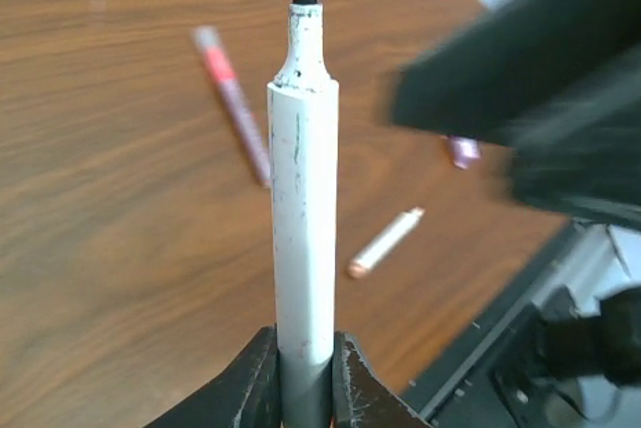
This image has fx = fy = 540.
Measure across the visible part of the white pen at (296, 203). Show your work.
Actual span ~ 1.2 cm
Opposite edges: (272, 203), (335, 203)
Span in the image = 335 - 272 = 63 px
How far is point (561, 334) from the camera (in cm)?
53.0
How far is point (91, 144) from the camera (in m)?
0.30
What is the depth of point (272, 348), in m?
0.12
